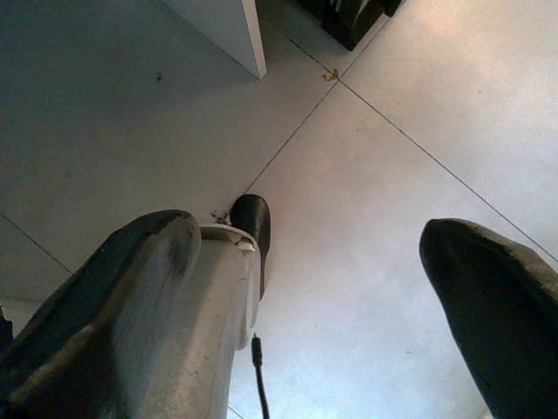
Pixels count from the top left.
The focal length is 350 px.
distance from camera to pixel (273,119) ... 0.574 metres
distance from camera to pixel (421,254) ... 0.107 metres
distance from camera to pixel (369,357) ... 0.594 metres
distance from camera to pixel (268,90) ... 0.571 metres
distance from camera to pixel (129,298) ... 0.063 metres
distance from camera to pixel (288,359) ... 0.599 metres
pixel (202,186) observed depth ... 0.577 metres
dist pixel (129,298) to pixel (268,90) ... 0.547 metres
